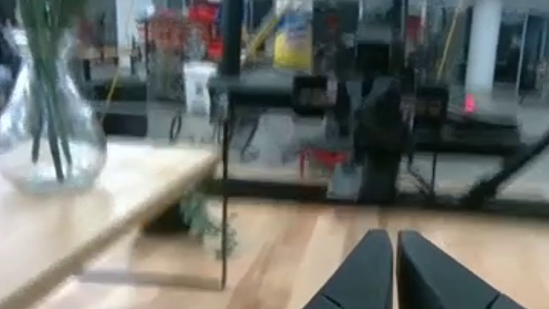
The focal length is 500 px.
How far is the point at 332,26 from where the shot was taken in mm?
608

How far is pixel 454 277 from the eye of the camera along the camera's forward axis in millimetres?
76

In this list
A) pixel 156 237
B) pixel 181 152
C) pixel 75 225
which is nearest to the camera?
pixel 75 225

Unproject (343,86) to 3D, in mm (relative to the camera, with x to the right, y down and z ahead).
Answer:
(89, -87, 631)

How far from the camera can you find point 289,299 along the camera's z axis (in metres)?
0.484

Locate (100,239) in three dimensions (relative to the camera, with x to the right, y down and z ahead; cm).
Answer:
(-9.4, 4.7, 28.7)

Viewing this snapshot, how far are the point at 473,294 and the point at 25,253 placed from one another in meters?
0.248

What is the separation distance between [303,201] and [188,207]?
0.188 meters

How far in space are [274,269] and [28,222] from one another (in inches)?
11.54

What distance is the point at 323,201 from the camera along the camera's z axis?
0.743 m

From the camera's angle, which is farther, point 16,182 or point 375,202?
point 375,202

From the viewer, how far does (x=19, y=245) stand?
10.71 inches

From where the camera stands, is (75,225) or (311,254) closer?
(75,225)

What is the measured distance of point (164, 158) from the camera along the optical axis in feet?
1.485

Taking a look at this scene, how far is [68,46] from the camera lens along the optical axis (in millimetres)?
362

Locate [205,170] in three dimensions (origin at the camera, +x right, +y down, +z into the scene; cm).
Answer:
(-5.8, 1.4, 44.4)

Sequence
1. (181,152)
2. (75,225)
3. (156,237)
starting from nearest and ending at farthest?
(75,225) → (181,152) → (156,237)

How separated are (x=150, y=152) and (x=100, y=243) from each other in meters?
0.189

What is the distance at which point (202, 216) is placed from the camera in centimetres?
63.2

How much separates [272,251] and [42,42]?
1.107 feet

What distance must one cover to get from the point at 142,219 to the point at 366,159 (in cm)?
43.2

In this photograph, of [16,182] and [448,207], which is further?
[448,207]

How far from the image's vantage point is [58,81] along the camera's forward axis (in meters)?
0.355
